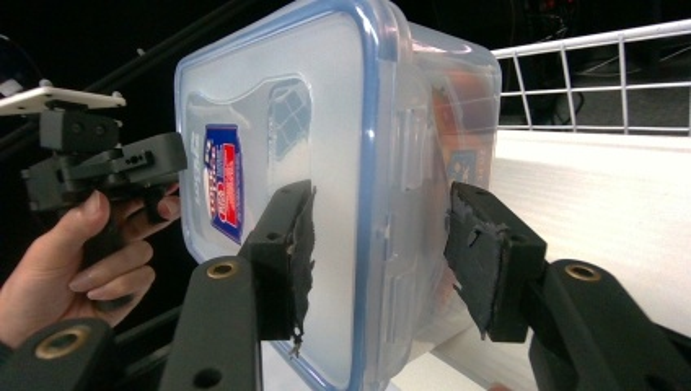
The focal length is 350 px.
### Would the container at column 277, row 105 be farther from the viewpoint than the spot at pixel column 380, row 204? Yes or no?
yes

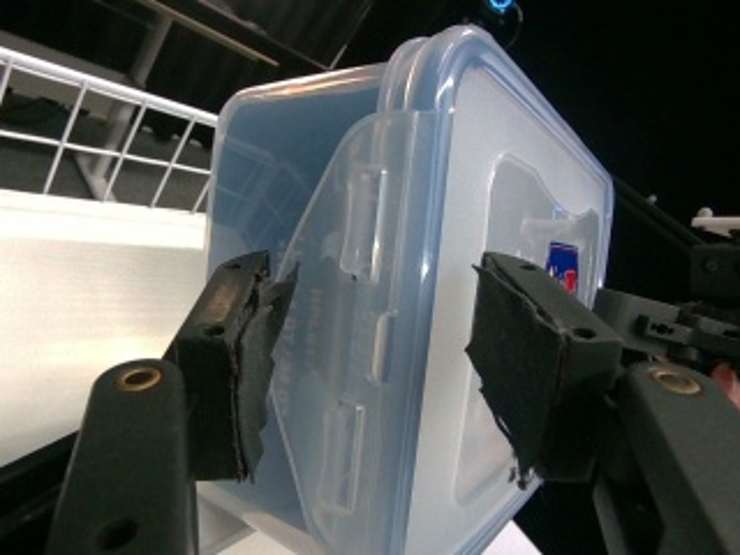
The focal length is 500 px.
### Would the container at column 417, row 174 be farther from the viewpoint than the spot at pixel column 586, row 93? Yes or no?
no

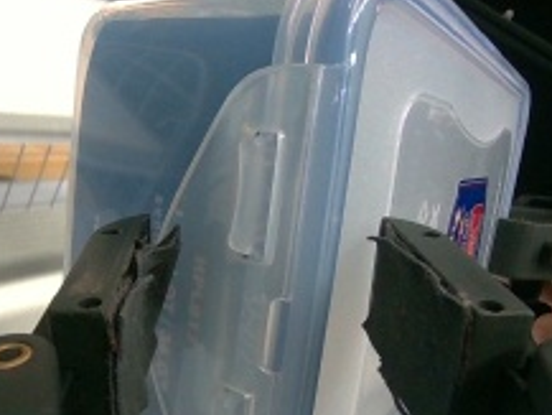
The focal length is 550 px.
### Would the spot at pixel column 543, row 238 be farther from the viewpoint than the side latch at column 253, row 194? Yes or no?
yes

